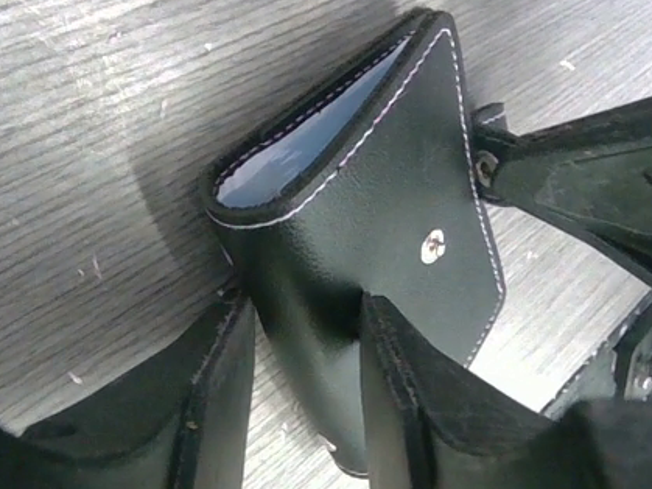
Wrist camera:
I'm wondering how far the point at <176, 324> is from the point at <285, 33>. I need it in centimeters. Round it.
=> roughly 6 centimeters
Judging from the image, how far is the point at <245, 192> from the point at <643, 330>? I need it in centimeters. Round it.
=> roughly 33 centimeters
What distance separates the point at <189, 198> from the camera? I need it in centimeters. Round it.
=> roughly 13 centimeters
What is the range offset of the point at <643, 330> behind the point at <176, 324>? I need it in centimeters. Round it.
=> roughly 24 centimeters
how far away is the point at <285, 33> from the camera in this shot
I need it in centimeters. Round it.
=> roughly 13 centimeters
